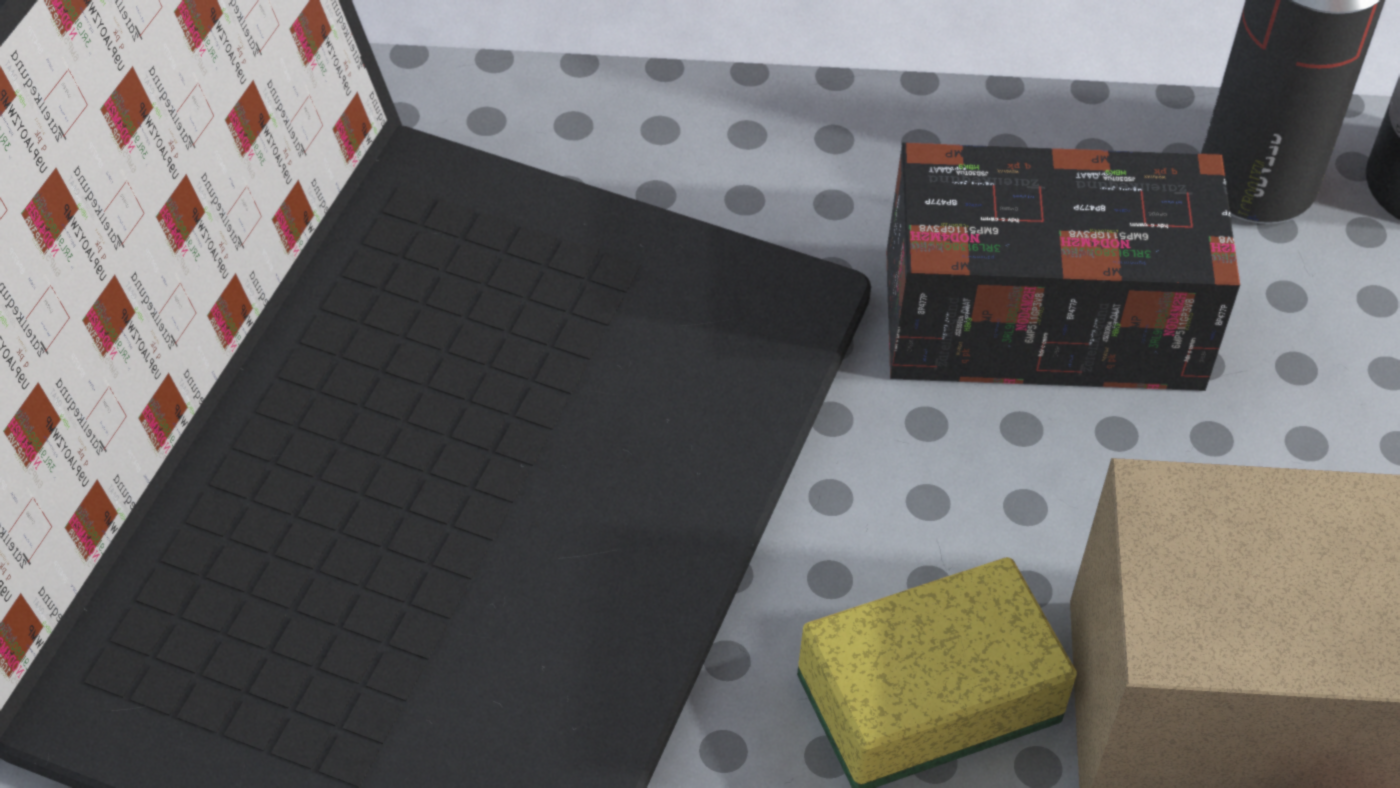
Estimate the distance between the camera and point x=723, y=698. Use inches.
In this image, the depth of point x=723, y=698 is roughly 35.8 inches.
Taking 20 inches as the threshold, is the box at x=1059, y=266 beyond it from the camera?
yes
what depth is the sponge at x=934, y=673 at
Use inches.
Relative to the camera, the sponge at x=934, y=673 sits at a depth of 34.6 inches.
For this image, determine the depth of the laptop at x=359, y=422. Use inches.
The distance from the camera to the laptop at x=359, y=422 comes out to 38.0 inches.
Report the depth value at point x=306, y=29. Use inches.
From where the picture was taken, point x=306, y=29 is about 38.8 inches away.
